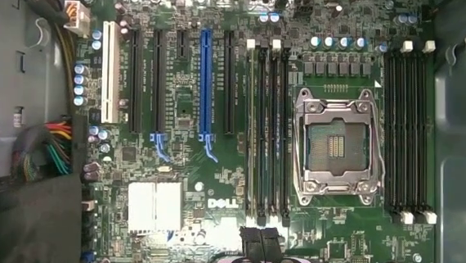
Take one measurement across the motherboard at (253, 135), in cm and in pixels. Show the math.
Physical size ~ 30.6 cm
Edge pixels: (87, 139), (432, 131)
Size in the image = sqrt((432 - 87)**2 + (139 - 131)**2) = 345 px
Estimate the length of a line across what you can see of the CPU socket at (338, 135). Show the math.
Physical size ~ 8.3 cm
Edge pixels: (338, 100), (338, 194)
Size in the image = 194 - 100 = 94 px
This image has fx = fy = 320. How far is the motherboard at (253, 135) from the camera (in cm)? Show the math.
Distance = focal length * physical size / size in the image = 320 * 30.6 / 345 = 28.4 cm
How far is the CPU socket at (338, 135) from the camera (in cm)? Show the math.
Distance = focal length * physical size / size in the image = 320 * 8.3 / 94 = 28.3 cm
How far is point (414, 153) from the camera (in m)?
0.288
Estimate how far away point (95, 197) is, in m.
0.282
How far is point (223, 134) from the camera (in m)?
0.287
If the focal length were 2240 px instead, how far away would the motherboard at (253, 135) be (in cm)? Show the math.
Distance = focal length * physical size / size in the image = 2240 * 30.6 / 345 = 198.7 cm
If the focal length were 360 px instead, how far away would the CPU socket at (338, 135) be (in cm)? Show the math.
Distance = focal length * physical size / size in the image = 360 * 8.3 / 94 = 31.8 cm
